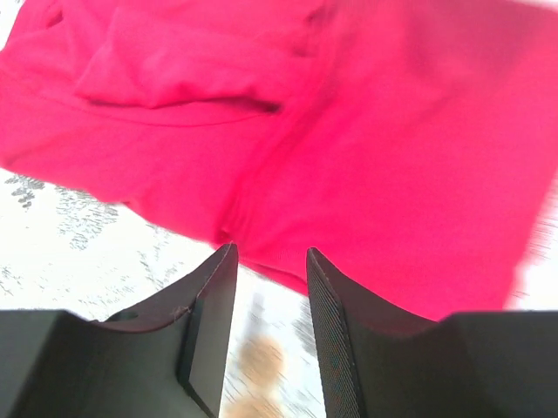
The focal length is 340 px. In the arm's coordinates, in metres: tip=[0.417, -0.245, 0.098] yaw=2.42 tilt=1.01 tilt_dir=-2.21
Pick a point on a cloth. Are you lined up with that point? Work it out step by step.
Cloth: at (378, 134)
Going straight down, the gripper lands at: (284, 254)
Error right in the image ≈ 0.062 m
Error up in the image ≈ 0.077 m
Image right, in the arm's axes = (cos(yaw), sin(yaw)) = (cos(2.42), sin(2.42)) = (-0.751, 0.661)
Image up, in the arm's axes = (-sin(yaw), cos(yaw)) = (-0.661, -0.751)
Move = error right × image right + error up × image up = 0.062 × (-0.751, 0.661) + 0.077 × (-0.661, -0.751) = (-0.097, -0.017) m
New position = tip + move = (0.417, -0.245) + (-0.097, -0.017) = (0.320, -0.262) m
Length of the move = √((-0.097)² + (-0.017)²) = 0.098 m
Lined up (within 0.02 m)? 0.098 ≥ 0.02, so no
